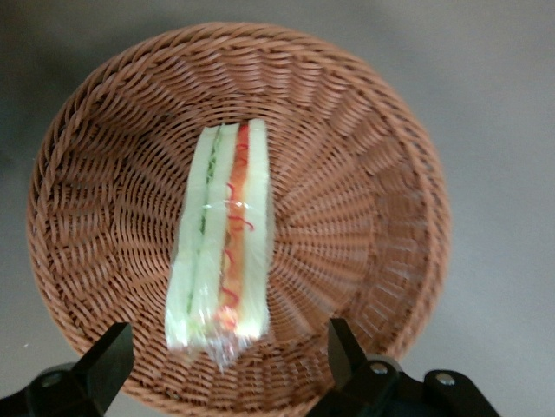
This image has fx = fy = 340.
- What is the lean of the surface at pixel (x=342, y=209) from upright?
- 88°
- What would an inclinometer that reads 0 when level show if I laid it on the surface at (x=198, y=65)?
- 59°
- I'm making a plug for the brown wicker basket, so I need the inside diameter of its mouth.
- 0.28 metres
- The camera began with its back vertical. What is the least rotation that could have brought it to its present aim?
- 79°
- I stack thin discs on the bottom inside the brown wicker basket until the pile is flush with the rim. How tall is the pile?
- 0.05 metres
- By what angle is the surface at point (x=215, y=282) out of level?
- 36°
